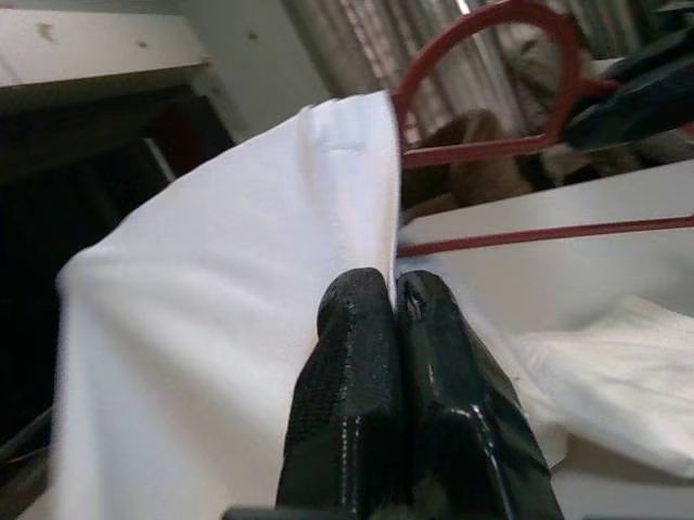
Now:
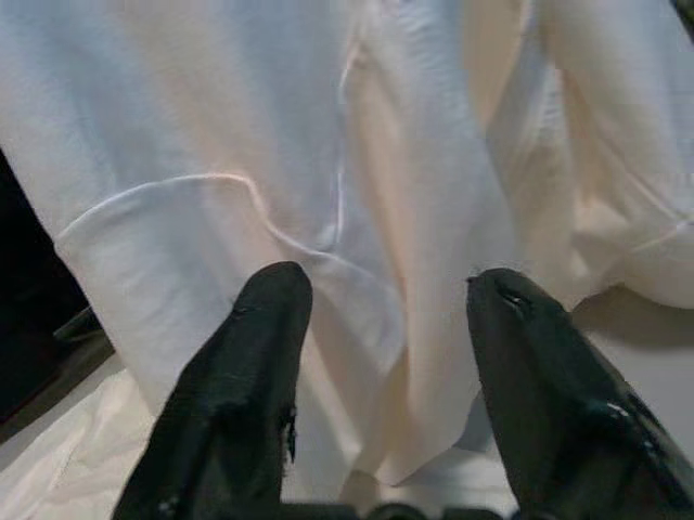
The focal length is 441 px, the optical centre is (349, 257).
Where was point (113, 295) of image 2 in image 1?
out of view
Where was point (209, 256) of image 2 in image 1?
out of view
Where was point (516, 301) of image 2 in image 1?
on the gripper
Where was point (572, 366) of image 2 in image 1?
on the gripper
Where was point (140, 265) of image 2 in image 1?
out of view
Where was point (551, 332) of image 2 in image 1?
on the gripper
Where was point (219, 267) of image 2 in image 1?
out of view
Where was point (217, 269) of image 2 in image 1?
out of view
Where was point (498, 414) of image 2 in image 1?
on the gripper
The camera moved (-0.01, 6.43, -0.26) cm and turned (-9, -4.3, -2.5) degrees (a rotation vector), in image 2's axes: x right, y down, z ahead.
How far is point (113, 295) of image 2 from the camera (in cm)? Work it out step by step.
In image 1: out of view, so can't triangulate
Estimated depth ≈ 10.8 cm
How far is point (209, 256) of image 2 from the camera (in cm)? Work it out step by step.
In image 1: out of view, so can't triangulate
Estimated depth ≈ 11.7 cm
